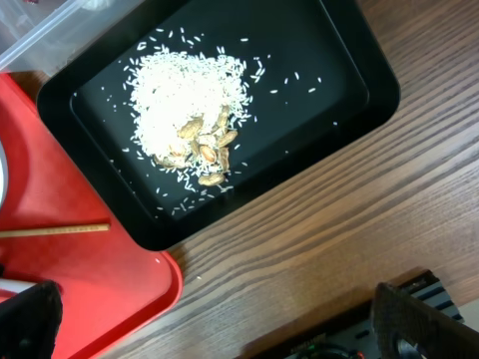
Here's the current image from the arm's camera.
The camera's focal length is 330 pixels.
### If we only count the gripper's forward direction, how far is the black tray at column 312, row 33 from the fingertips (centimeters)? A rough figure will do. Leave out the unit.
24

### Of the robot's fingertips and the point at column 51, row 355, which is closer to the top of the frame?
the robot's fingertips

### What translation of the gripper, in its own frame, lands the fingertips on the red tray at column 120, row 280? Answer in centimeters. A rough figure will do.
left 11, down 19, forward 22

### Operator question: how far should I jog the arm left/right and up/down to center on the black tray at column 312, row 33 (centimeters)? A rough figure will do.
right 8, up 7

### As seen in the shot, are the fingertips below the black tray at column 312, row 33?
yes

